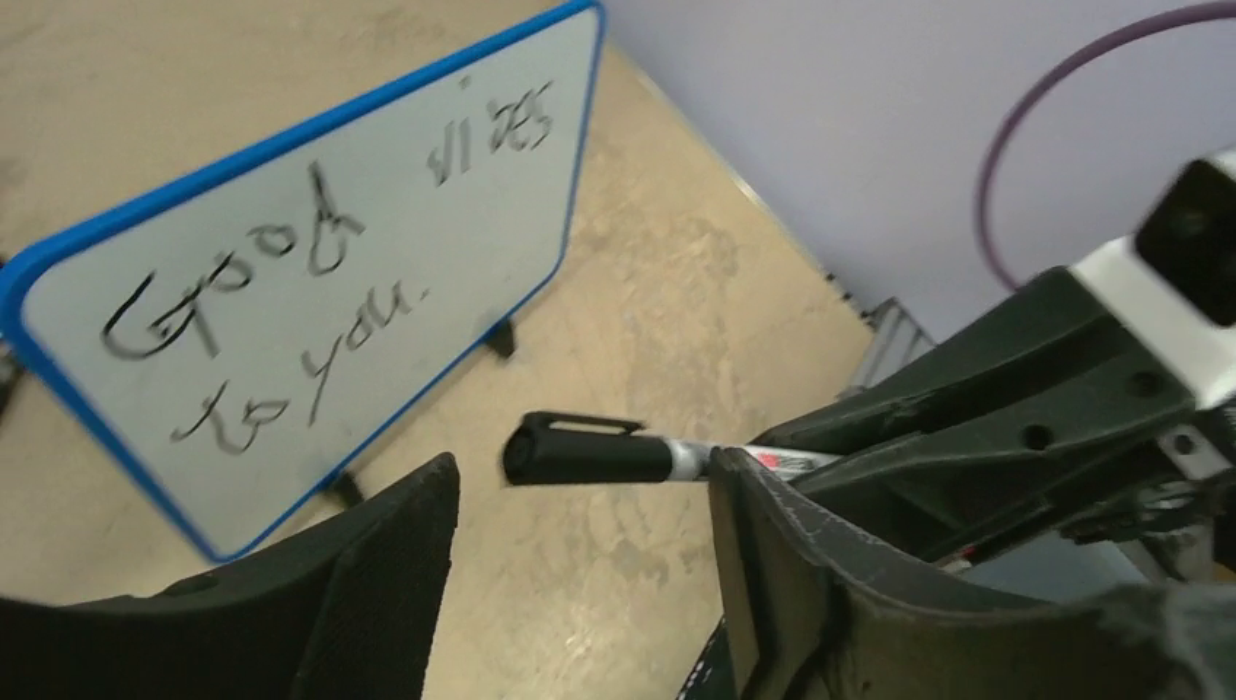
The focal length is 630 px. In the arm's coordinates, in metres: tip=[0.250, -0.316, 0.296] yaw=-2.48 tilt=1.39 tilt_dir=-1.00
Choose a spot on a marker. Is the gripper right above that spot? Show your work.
Marker: at (551, 452)
Spot straight below the gripper: (593, 458)
Error right in the picture ≈ -0.019 m
Error up in the picture ≈ -0.009 m
Picture right, in the arm's axes = (cos(yaw), sin(yaw)) = (cos(-2.48), sin(-2.48)) = (-0.789, -0.614)
Picture up, in the arm's axes = (-sin(yaw), cos(yaw)) = (0.614, -0.789)
Move = error right · picture right + error up · picture up = -0.019 · (-0.789, -0.614) + (-0.009) · (0.614, -0.789) = (0.009, 0.019) m
Goal = tip + move = (0.250, -0.316) + (0.009, 0.019) = (0.259, -0.297) m
Distance to move = √(0.009² + 0.019²) = 0.021 m
Lined up (within 0.02 m)? 0.021 ≥ 0.02, so no
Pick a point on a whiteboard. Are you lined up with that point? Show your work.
Whiteboard: at (238, 320)
Spot straight below the gripper: (593, 458)
Error right in the picture ≈ -0.098 m
Error up in the picture ≈ 0.076 m
Picture right, in the arm's axes = (cos(yaw), sin(yaw)) = (cos(-2.48), sin(-2.48)) = (-0.789, -0.614)
Picture up, in the arm's axes = (-sin(yaw), cos(yaw)) = (0.614, -0.789)
Move = error right · picture right + error up · picture up = -0.098 · (-0.789, -0.614) + 0.076 · (0.614, -0.789) = (0.124, 0.000) m
Goal = tip + move = (0.250, -0.316) + (0.124, 0.000) = (0.374, -0.316) m
Distance to move = √(0.124² + 0.000²) = 0.124 m
Lined up (within 0.02 m)? 0.124 ≥ 0.02, so no
